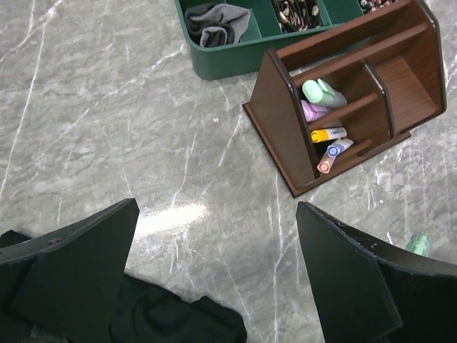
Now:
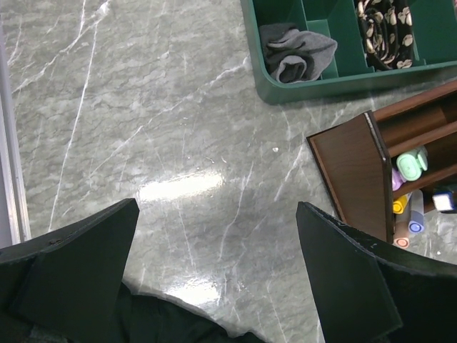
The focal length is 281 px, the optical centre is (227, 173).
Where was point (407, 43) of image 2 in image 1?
[315, 13]
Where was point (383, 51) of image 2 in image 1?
[299, 24]
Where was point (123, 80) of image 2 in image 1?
[70, 70]
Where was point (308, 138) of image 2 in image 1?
[243, 105]
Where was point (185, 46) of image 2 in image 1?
[127, 38]
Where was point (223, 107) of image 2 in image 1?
[165, 87]
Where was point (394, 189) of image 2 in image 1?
[308, 118]
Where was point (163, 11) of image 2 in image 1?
[106, 11]
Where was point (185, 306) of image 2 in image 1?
[137, 276]
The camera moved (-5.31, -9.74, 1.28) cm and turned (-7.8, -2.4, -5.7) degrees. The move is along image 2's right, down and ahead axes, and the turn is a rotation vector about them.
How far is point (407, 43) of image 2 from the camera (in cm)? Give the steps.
In image 1: (315, 13)
Lens distortion: small
With the camera's turn undone = (315, 13) rotated by (7.8, 2.4, 5.7) degrees = (356, -34)
Parallax in y = -34 - 43 = -77 px
Pixels from centre = -34 - 173 = -207 px
Depth = (focal length * move down - pixels from centre * move ahead) / parallax = (281 * (-9.74) - (-207) * 1.28) / (-77) = (-2736.94 - (-264.96)) / (-77) = -2471.98 / (-77) = 32.1 cm
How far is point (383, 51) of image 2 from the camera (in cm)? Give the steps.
In image 1: (299, 24)
Lens distortion: small
With the camera's turn undone = (299, 24) rotated by (7.8, 2.4, 5.7) degrees = (337, -22)
Parallax in y = -22 - 51 = -73 px
Pixels from centre = -22 - 173 = -195 px
Depth = (focal length * move down - pixels from centre * move ahead) / parallax = (281 * (-9.74) - (-195) * 1.28) / (-73) = (-2736.94 - (-249.6)) / (-73) = -2487.34 / (-73) = 34.1 cm
